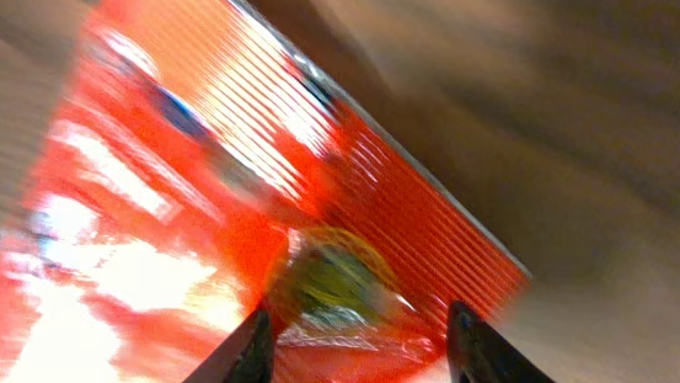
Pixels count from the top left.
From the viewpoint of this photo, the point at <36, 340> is 13.2 centimeters away.
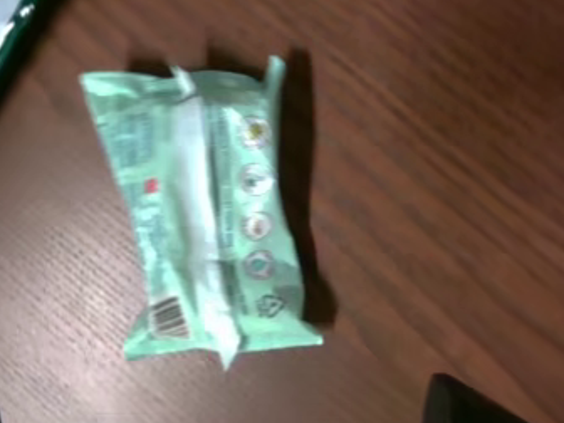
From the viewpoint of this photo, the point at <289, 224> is 24.1 centimeters away.
